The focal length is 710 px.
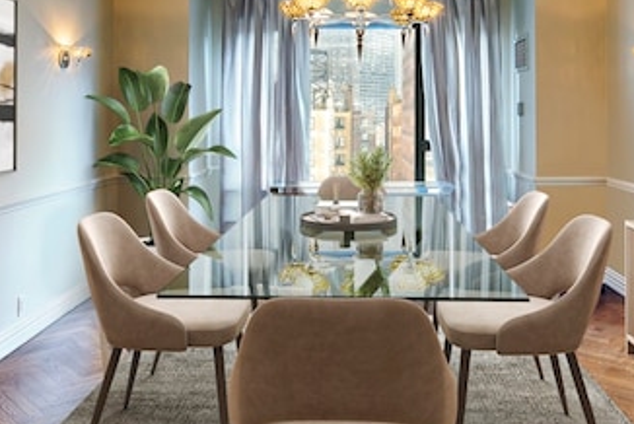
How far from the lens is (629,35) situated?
16.3 feet

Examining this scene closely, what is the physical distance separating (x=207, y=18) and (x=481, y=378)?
4.01 m

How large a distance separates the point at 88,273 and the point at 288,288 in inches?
33.5

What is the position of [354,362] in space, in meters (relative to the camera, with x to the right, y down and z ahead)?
(0.09, 0.36, 1.70)

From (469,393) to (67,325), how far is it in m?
2.61

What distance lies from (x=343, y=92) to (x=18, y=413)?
4.03 metres

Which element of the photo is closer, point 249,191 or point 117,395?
point 117,395

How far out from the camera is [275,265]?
2.54 m

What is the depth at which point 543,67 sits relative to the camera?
5.45 metres

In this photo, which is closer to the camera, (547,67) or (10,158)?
(10,158)

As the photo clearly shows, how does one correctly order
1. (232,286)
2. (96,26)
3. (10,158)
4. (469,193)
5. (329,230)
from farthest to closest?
(469,193) > (96,26) > (10,158) > (329,230) > (232,286)

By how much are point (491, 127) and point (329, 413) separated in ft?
15.7

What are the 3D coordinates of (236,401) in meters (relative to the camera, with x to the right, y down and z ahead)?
(-0.20, 0.47, 1.81)

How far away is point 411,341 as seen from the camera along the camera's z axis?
5.52 feet

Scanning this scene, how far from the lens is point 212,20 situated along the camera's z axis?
20.4 feet

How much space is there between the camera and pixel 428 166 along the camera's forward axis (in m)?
6.35

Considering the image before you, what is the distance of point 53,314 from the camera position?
15.2ft

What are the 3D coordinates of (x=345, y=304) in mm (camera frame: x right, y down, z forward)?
(67, 214, 1665)

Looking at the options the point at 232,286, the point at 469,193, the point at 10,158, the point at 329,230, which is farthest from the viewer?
the point at 469,193

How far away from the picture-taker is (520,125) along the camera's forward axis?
6005 mm

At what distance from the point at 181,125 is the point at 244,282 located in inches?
135

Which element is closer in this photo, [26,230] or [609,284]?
[26,230]

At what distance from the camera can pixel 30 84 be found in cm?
419
